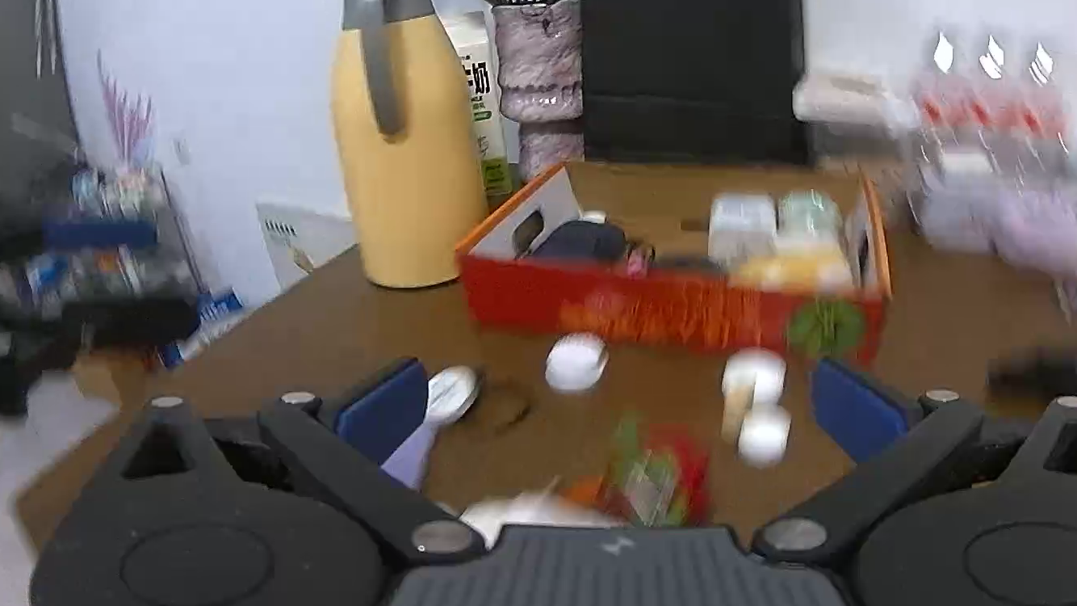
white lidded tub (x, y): (740, 220)
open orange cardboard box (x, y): (672, 305)
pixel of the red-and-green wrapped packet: (655, 466)
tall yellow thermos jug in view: yes
